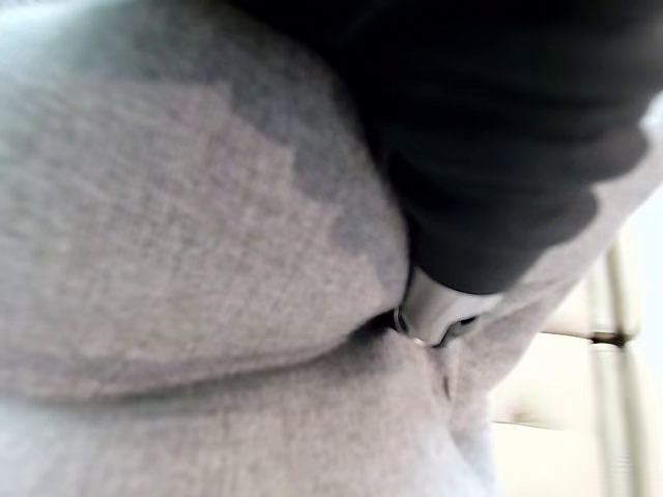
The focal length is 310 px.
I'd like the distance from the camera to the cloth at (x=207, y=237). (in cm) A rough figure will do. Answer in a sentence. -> The camera sees the cloth at (x=207, y=237) at a depth of 6cm.
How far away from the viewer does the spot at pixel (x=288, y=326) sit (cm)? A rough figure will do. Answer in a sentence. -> Measured from the camera, the spot at pixel (x=288, y=326) is 7cm away.
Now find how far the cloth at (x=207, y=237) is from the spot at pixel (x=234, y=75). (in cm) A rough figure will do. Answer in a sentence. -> The vector from the spot at pixel (x=234, y=75) to the cloth at (x=207, y=237) has a length of 3cm.
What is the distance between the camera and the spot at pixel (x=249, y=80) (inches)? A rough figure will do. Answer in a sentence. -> The spot at pixel (x=249, y=80) has a depth from the camera of 2in.
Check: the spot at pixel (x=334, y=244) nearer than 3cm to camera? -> No.
